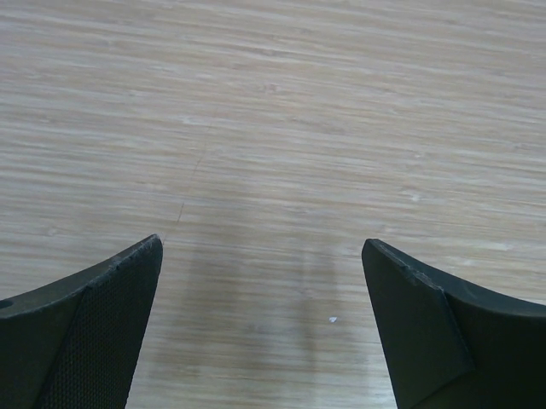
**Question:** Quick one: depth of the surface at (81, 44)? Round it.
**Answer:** 10 inches.

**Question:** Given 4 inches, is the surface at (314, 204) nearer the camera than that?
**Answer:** No.

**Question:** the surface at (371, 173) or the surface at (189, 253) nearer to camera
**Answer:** The surface at (189, 253).

